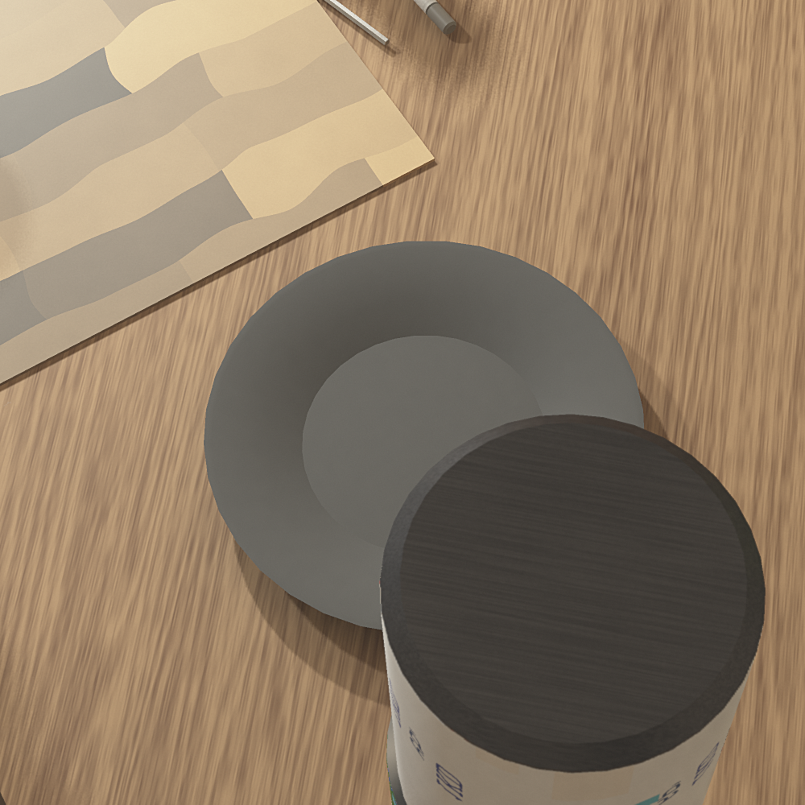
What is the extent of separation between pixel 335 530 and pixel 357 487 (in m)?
0.02

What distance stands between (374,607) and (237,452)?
0.270 feet

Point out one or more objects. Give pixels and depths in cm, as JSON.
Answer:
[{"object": "can", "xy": [567, 619], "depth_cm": 37.6}]

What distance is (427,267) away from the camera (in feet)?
2.57

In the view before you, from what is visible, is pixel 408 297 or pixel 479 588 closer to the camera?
pixel 479 588

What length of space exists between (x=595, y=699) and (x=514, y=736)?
1.7cm

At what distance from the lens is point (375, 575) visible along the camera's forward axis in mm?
727

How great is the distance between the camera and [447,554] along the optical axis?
383mm

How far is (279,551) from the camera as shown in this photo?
0.73 m

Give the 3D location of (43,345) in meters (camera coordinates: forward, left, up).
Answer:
(0.786, 0.141, 0.022)

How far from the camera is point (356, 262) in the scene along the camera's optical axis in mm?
783

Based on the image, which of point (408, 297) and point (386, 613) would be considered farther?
point (408, 297)

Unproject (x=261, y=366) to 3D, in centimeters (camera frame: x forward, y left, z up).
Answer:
(76.6, 5.4, 1.4)

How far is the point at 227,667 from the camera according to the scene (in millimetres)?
723

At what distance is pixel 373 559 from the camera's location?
733 millimetres

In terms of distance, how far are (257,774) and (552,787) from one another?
1.125 ft

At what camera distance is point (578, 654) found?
0.37 m

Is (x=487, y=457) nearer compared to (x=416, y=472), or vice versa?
(x=487, y=457)
